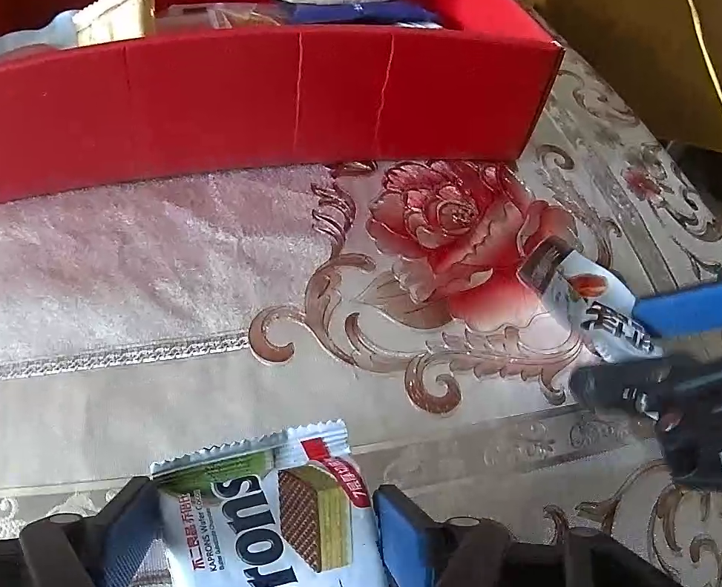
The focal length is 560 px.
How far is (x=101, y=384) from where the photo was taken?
167 millimetres

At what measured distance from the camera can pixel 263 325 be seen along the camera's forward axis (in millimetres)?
192

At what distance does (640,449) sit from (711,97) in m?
0.54

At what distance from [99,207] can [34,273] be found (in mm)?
41

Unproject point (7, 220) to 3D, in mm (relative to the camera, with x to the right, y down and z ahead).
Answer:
(-149, -36, 203)

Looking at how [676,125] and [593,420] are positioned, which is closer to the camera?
[593,420]

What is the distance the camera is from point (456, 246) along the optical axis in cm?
22.9

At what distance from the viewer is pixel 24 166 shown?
19.8 centimetres

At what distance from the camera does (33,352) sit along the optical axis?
0.555ft

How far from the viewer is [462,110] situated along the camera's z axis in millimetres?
235

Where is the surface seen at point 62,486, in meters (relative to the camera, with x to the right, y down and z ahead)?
(-0.091, 0.058, 0.145)

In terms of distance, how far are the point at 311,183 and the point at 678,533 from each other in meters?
0.21

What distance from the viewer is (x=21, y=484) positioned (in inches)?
5.58

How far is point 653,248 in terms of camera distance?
25.4cm

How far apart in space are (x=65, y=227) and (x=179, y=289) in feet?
0.20

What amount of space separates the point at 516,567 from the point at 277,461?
0.07 meters

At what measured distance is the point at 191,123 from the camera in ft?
0.68

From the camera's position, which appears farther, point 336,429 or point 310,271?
point 310,271

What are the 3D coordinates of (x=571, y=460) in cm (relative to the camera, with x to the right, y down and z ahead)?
(7.7, 5.6, 18.1)

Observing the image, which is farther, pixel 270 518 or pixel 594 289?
pixel 594 289

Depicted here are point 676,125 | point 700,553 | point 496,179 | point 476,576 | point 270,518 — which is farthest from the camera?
point 676,125

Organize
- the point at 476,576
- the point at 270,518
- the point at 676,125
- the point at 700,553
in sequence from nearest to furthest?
the point at 476,576 < the point at 270,518 < the point at 700,553 < the point at 676,125

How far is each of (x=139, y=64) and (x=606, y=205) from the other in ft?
0.74
